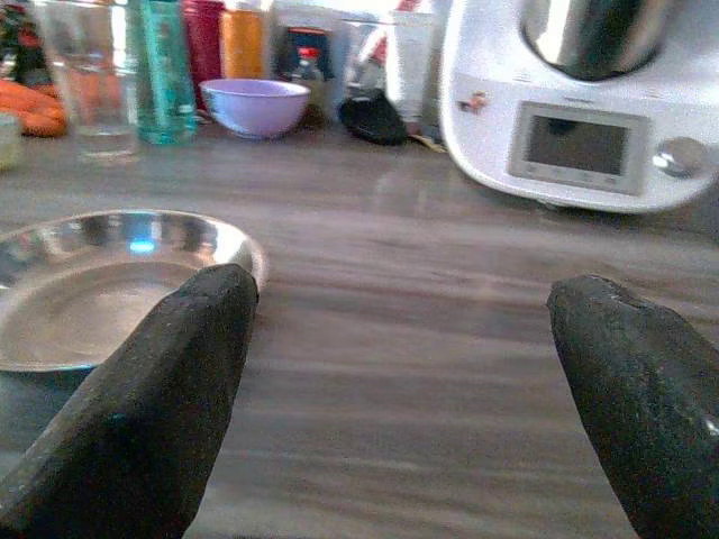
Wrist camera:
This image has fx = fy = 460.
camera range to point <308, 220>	0.34 m
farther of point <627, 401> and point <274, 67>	point <274, 67>
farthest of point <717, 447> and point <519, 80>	point <519, 80>
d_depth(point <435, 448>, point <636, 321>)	0.09 m
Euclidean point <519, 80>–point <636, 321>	0.44 m
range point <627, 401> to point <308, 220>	0.29 m
